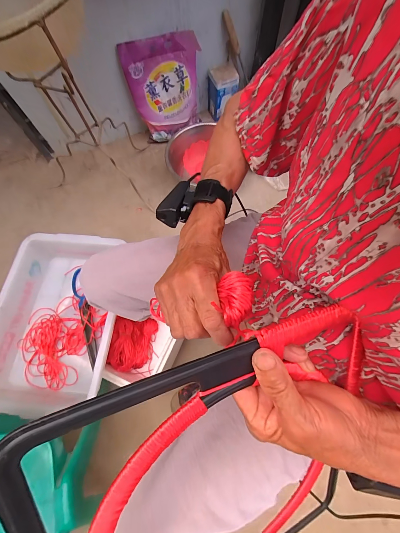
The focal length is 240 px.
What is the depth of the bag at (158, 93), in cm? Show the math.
Endpoints: (161, 34), (161, 142)
Actual span ≈ 40.7 cm
Span in pixels = 142 − 34 = 108 px
Distance from the camera = focal length × actual span / span in pixels = 240 × 40.7 / 108 = 90.4 cm
